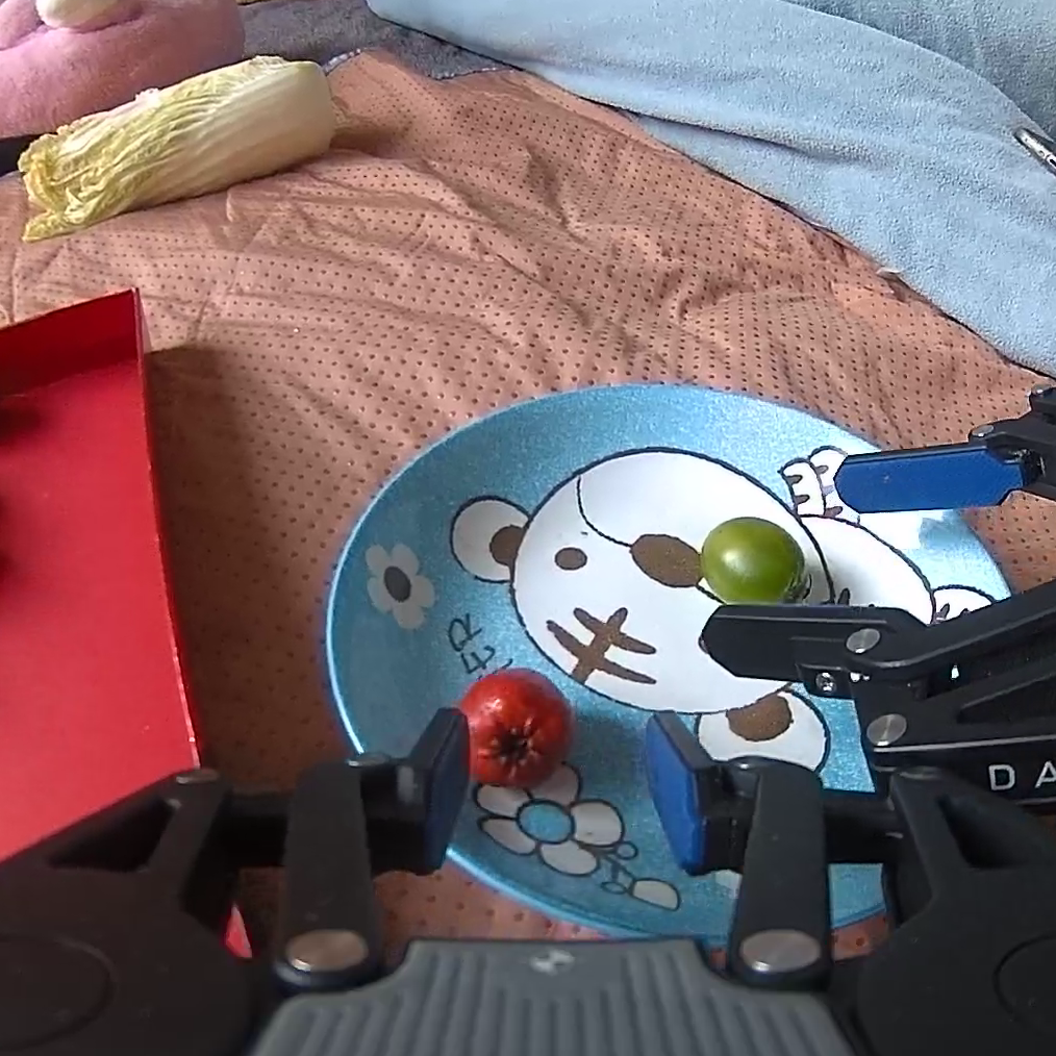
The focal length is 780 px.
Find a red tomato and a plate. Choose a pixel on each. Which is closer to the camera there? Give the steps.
Red tomato: at (518, 714), depth ≈ 18.4 cm
Plate: at (541, 541), depth ≈ 26.6 cm
Comparison: 18.4 < 26.6
Closer to the camera: red tomato
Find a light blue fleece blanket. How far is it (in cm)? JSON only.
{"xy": [847, 56], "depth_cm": 37.9}
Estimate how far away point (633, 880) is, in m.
0.173
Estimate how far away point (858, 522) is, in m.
0.259
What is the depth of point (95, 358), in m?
0.298
